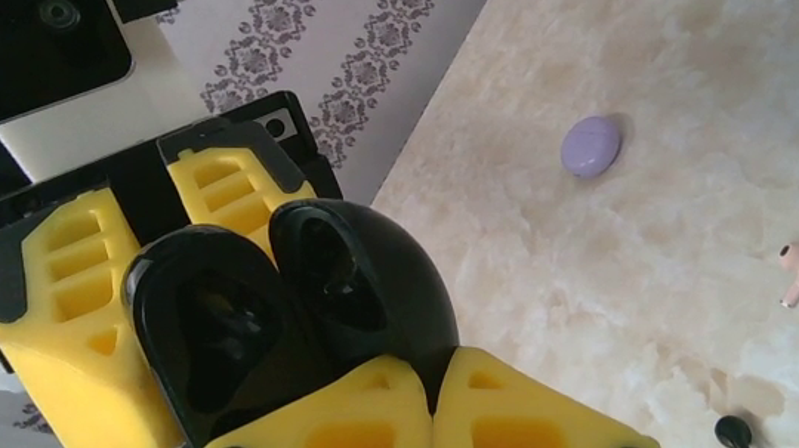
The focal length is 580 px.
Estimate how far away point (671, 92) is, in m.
0.42
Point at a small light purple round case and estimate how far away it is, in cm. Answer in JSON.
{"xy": [591, 144], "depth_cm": 44.3}
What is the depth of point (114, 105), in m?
0.16
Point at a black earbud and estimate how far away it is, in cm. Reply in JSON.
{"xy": [733, 430], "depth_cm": 28.2}
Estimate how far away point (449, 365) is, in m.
0.09
